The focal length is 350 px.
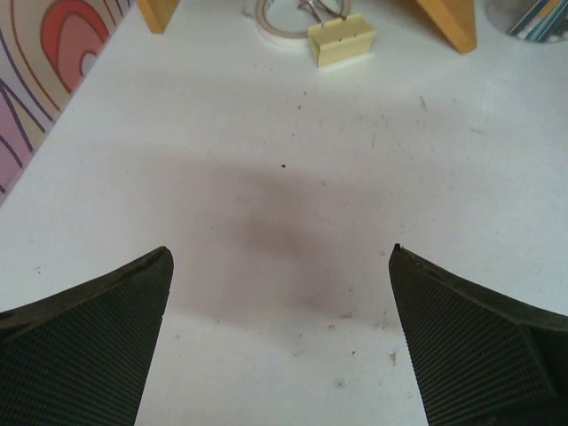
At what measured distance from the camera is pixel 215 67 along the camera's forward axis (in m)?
0.318

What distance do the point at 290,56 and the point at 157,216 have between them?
0.188m

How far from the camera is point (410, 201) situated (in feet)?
0.804

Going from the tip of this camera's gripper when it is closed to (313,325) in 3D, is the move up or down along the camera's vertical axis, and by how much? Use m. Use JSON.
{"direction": "down", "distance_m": 0.051}

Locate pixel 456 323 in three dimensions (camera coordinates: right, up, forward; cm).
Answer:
(4.7, -3.0, 9.4)

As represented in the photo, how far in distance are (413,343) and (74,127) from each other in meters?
0.310

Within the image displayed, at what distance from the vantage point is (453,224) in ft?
0.770

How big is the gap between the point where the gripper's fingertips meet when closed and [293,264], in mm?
83

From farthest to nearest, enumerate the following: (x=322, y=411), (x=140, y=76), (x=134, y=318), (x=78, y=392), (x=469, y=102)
(x=140, y=76) > (x=469, y=102) > (x=322, y=411) > (x=134, y=318) > (x=78, y=392)

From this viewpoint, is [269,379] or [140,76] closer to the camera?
[269,379]

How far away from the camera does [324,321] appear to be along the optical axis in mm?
213

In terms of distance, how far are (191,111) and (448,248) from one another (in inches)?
8.97

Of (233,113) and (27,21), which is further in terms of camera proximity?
(27,21)

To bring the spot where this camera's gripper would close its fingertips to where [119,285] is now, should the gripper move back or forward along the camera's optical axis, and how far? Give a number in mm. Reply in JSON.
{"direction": "back", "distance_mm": 48}

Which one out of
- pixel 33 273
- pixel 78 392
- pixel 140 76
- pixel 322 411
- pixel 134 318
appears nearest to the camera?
pixel 78 392

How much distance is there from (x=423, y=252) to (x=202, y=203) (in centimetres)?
15.7

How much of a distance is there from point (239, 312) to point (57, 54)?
339 millimetres

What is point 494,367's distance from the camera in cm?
7.7

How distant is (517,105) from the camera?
27.6 cm

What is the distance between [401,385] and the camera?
19.5 cm

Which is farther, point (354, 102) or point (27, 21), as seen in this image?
point (27, 21)

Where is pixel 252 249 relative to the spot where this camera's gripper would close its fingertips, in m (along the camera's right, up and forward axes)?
(-0.020, -0.007, 0.087)

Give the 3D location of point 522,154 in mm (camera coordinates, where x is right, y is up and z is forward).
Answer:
(176, 43, 255)

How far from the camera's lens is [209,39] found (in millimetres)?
337

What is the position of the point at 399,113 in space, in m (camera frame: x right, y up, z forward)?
(0.093, 0.080, 0.280)

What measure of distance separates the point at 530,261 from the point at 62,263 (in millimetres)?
314

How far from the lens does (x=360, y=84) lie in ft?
0.973
